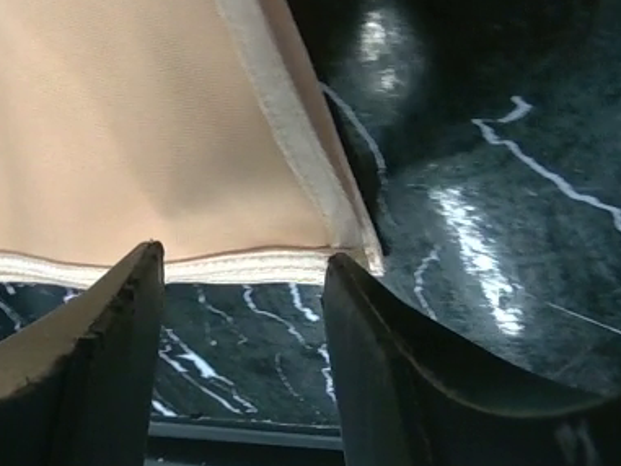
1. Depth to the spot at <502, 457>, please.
Approximately 5.2 centimeters.
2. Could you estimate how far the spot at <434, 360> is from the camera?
Depth: 8.8 centimeters.
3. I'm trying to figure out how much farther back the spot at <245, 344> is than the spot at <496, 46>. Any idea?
Roughly 10.3 centimeters.
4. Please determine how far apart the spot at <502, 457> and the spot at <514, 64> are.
Straight line: 8.1 centimeters.
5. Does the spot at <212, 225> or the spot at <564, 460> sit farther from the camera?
The spot at <212, 225>.
